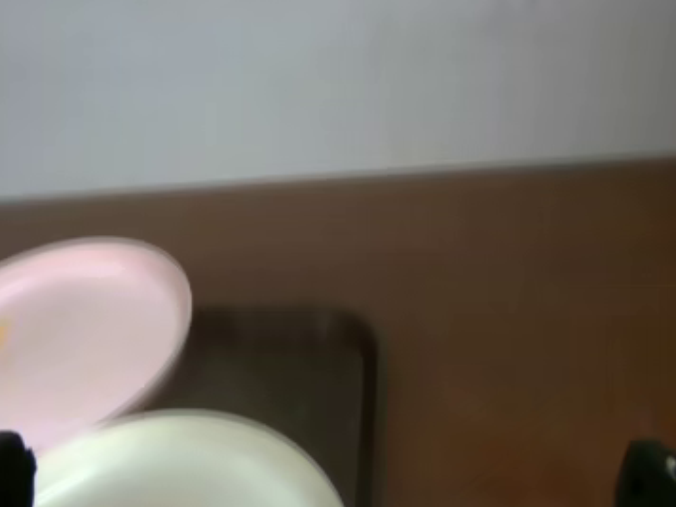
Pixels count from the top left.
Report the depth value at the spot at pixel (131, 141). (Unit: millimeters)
614 mm.
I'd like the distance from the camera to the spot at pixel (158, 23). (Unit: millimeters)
Looks like 556 mm.
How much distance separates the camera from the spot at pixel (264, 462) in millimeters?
About 289 mm.
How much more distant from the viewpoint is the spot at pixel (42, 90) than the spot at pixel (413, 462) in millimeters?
About 283 mm.
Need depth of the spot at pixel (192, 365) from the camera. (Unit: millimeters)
It's about 382 mm away.
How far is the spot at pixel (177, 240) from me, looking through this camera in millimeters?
That's 536 mm.
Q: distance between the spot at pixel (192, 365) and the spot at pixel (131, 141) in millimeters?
I'd say 318 mm.
